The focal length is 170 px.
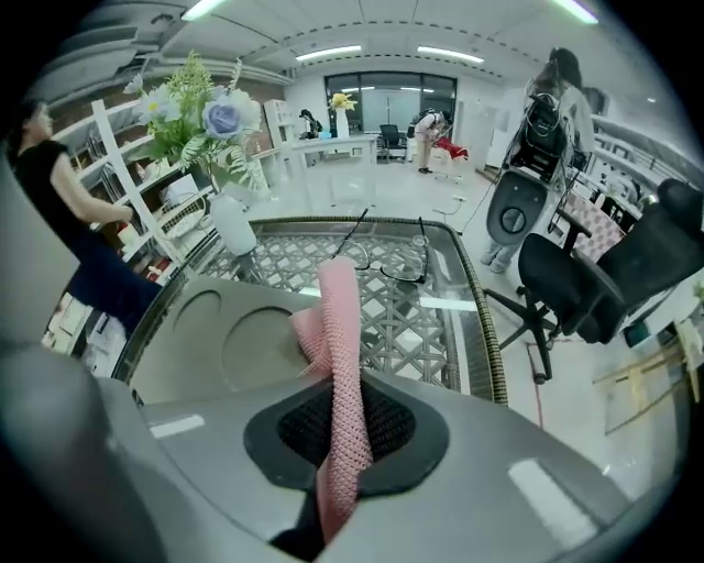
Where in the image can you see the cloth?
[340, 363]

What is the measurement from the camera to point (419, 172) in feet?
9.558

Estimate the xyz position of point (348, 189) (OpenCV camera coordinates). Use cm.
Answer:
(-6.0, -139.4, 222.8)

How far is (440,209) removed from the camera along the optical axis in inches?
69.73

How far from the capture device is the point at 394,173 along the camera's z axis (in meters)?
2.884

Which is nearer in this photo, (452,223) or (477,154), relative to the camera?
(452,223)

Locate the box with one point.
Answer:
[216,335]

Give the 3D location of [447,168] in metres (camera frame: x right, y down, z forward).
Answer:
(2.239, -2.746, 3.128)

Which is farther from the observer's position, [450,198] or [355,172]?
[450,198]

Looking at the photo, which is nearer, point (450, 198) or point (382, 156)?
point (450, 198)

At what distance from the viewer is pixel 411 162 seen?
3.566m

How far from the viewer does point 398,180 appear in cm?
252.6

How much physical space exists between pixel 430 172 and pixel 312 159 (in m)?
3.182

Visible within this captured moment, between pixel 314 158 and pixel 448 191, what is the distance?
12.553 feet

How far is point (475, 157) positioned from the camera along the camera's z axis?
3051mm

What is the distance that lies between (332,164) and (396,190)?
1382 mm

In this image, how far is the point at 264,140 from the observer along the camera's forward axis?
280.7 cm

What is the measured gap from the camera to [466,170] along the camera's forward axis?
314.9cm

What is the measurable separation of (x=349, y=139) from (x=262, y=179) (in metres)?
2.469
